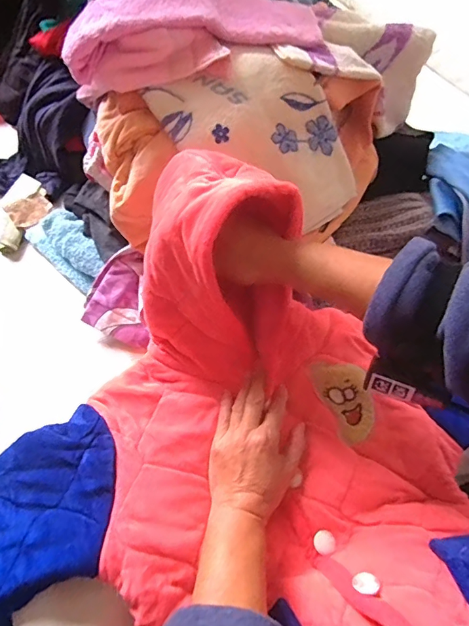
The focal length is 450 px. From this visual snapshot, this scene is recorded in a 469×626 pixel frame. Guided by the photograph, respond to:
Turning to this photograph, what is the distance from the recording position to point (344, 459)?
47.6 cm

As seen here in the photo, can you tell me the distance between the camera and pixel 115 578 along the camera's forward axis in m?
0.40

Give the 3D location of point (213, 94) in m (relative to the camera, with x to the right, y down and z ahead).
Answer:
(-0.024, -0.250, 0.500)

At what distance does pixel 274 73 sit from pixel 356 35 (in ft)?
0.47

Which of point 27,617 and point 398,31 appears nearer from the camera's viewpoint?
point 27,617

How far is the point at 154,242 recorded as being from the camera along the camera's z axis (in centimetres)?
43.6

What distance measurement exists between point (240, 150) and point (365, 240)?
0.20 meters

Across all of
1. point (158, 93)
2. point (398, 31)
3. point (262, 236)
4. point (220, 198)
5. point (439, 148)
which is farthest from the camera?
point (439, 148)

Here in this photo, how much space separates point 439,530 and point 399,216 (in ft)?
1.18

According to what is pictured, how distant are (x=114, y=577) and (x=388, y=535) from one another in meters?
0.26

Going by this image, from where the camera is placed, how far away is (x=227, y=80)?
49.7 centimetres

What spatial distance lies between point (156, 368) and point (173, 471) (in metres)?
0.11

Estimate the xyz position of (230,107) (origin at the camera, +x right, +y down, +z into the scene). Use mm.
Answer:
(-4, -233, 498)

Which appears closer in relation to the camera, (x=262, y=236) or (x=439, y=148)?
(x=262, y=236)

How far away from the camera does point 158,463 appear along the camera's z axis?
459mm

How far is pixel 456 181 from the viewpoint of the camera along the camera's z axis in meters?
0.58

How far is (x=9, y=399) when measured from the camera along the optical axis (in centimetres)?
54.3

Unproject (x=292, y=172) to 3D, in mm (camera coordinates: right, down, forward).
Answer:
(70, -171, 540)

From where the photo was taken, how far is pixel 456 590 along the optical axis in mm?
373

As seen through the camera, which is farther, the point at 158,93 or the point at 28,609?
the point at 158,93

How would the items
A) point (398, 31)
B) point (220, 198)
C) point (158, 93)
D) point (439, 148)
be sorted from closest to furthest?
point (220, 198) < point (158, 93) < point (398, 31) < point (439, 148)

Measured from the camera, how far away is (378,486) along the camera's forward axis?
18.15 inches

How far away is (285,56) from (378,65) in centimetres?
16.4
